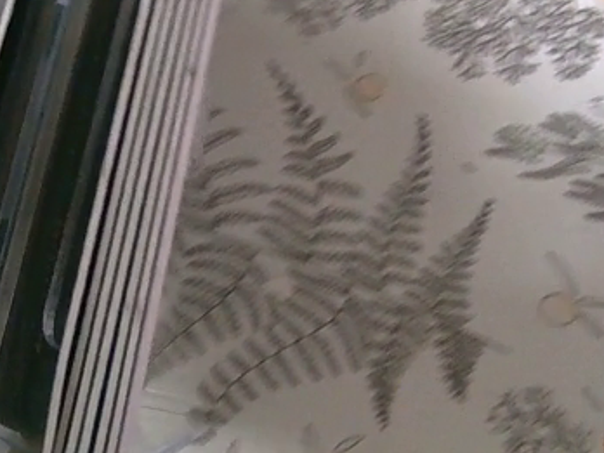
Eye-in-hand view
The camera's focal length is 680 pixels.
the spot at <403, 368> distance from viewpoint (metres) ... 0.169
viewer distance to the spot at <535, 44> (metres) ... 0.183
viewer distance to the spot at <256, 94> (metres) ... 0.182
the spot at <341, 354> distance from lens (metres) ... 0.169
the spot at <530, 39> camera distance (metres) ... 0.184
the spot at <542, 384> depth estimate (metres) ... 0.168
the spot at <497, 347> distance from viewpoint (metres) ... 0.169
